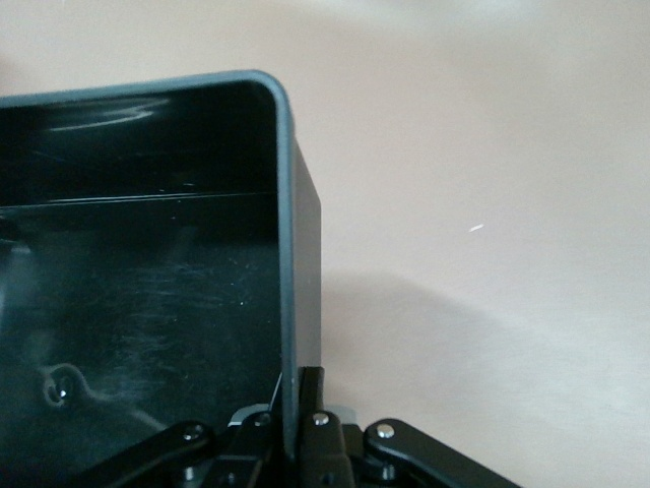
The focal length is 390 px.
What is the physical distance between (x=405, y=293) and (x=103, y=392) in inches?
8.23

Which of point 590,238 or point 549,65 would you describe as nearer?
point 590,238

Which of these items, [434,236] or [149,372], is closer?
[149,372]

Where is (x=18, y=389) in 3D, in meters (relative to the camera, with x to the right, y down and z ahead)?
(-0.182, 0.085, 0.230)

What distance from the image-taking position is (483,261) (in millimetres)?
299

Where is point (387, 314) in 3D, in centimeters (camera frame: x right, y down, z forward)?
(4.5, 5.2, 29.9)

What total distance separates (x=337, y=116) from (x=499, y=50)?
0.151 meters

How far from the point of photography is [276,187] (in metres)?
0.211

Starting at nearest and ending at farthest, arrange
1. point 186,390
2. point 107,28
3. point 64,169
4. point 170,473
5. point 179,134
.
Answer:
point 170,473
point 179,134
point 64,169
point 186,390
point 107,28

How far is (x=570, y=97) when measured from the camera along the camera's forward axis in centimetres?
32.0

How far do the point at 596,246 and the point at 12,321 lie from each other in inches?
15.61

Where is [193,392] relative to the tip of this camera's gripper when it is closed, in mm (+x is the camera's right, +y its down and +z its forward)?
(-62, 21, 50)

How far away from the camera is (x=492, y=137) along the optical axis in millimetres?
320

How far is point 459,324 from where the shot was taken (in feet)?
0.952

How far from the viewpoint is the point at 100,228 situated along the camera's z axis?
23.2 cm

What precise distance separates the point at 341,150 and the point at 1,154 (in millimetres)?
233

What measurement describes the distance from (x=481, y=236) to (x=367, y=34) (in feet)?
0.702

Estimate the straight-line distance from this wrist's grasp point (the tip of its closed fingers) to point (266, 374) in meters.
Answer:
0.052

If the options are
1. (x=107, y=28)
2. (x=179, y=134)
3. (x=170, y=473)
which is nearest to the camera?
(x=170, y=473)

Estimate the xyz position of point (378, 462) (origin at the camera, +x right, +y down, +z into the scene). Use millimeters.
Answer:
(14, 58, 105)

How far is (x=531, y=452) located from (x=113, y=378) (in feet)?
0.893

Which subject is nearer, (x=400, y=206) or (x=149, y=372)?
(x=149, y=372)

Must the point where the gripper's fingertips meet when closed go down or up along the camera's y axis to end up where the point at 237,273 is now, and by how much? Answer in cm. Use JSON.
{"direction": "up", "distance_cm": 4.4}

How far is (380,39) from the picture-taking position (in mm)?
358

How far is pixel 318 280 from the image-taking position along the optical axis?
7.16 inches

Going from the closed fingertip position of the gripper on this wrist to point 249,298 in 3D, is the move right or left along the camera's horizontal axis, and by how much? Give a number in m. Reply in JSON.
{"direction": "left", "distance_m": 0.033}

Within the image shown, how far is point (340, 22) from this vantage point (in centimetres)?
36.9
